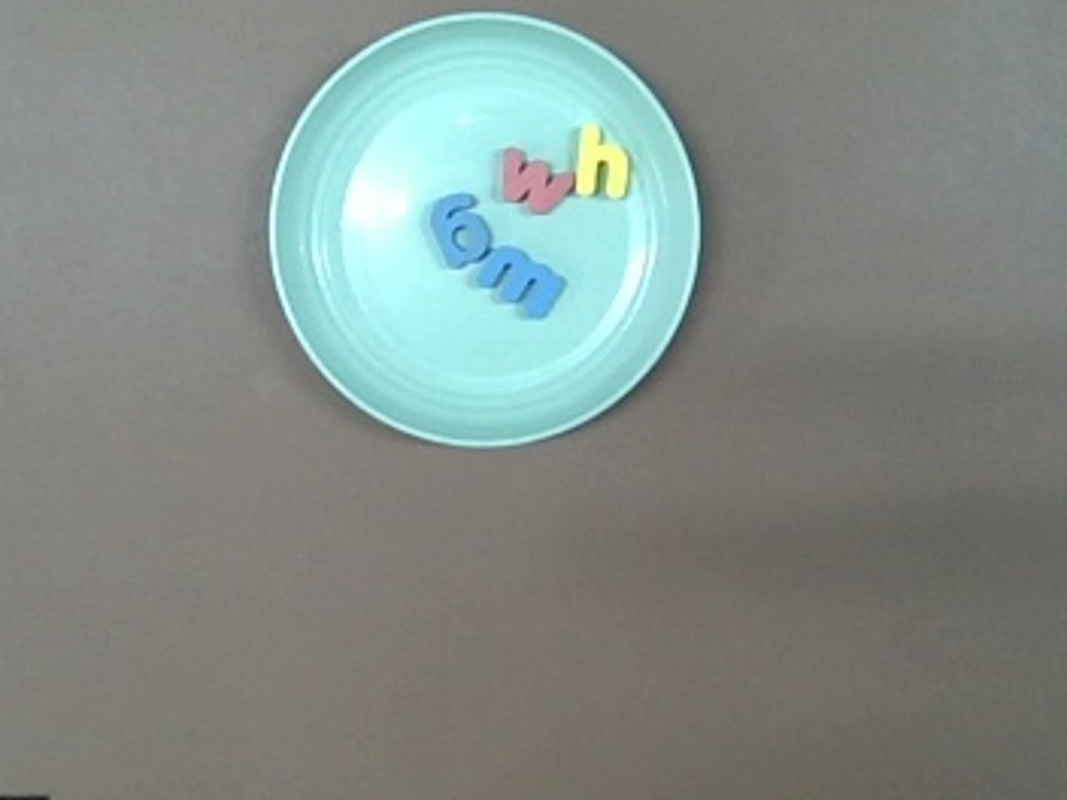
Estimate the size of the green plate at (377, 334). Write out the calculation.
Actual size ≈ 20.1 cm
Edge pixels: (485, 13), (485, 446)
Size in pixels = 446 - 13 = 433 px
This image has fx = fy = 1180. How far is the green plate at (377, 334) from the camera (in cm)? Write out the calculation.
Distance = focal length × actual size / size in pixels = 1180 × 20.1 / 433 = 54.8 cm
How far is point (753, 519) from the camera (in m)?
0.59
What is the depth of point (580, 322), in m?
0.57
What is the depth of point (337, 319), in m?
0.57
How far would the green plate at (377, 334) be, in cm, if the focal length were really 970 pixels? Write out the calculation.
Distance = focal length × actual size / size in pixels = 970 × 20.1 / 433 = 45.0 cm
